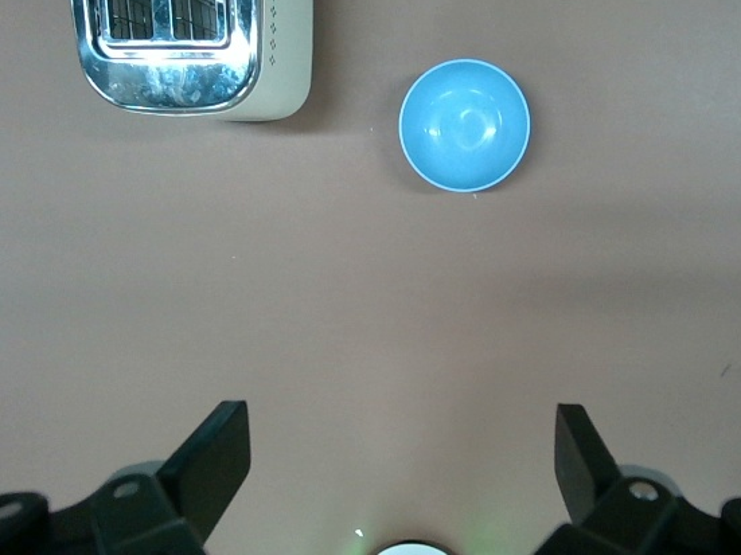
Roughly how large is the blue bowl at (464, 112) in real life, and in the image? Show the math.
True span ≈ 14.0 cm
Edges: (464, 59), (464, 191)
Apparent span = 191 - 59 = 132 px
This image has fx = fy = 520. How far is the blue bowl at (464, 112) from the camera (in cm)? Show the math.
Depth = focal length * true span / apparent span = 520 * 14.0 / 132 = 55.2 cm
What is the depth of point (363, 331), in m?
0.635
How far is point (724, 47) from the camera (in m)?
0.565
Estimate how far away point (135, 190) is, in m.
0.615
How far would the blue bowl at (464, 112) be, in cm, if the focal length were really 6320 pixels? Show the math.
Depth = focal length * true span / apparent span = 6320 * 14.0 / 132 = 670.3 cm
